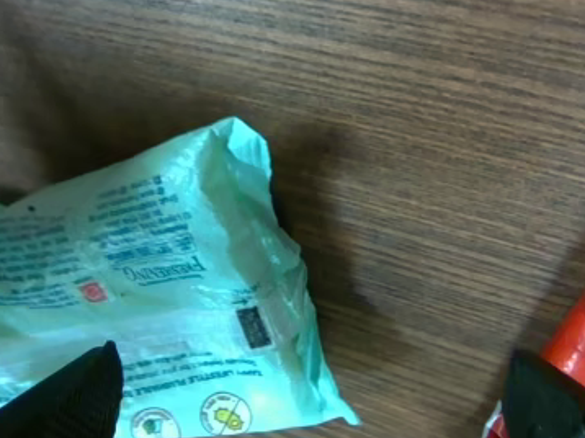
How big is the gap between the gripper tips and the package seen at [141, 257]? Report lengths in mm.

46 millimetres away.

